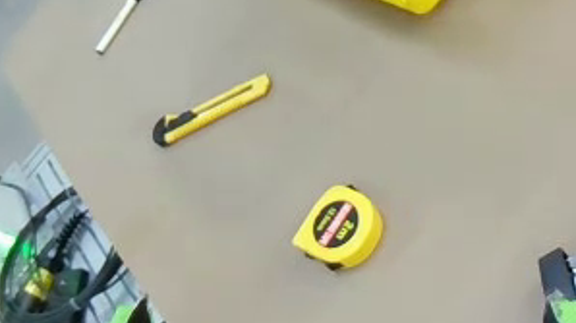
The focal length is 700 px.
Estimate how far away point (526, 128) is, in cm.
51.0
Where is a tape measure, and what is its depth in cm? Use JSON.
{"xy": [343, 231], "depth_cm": 51.5}
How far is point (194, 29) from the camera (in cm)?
80.7
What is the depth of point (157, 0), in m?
0.89
